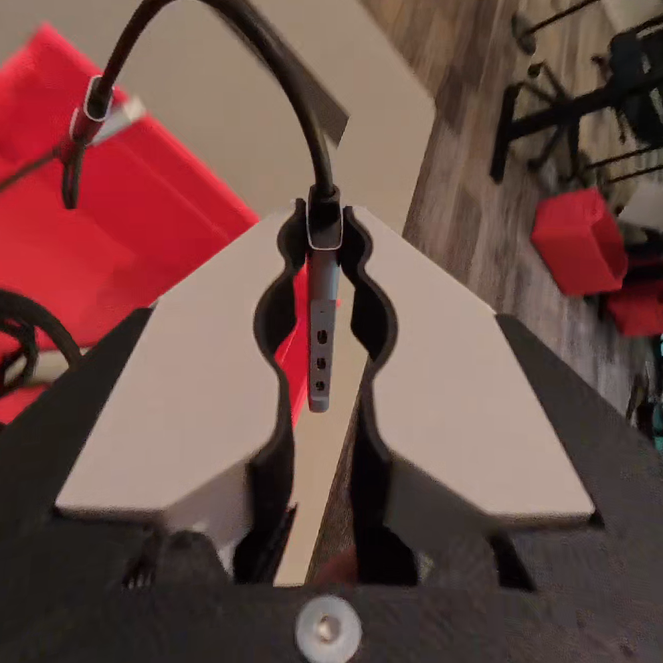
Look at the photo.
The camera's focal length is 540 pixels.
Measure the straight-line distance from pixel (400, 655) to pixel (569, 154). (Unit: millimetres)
3447 mm
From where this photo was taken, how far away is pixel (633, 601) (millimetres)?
61 mm
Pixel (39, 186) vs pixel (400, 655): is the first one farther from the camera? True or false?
True
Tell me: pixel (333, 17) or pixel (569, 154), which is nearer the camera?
Pixel (333, 17)
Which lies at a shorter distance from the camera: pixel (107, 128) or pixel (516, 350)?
Pixel (516, 350)
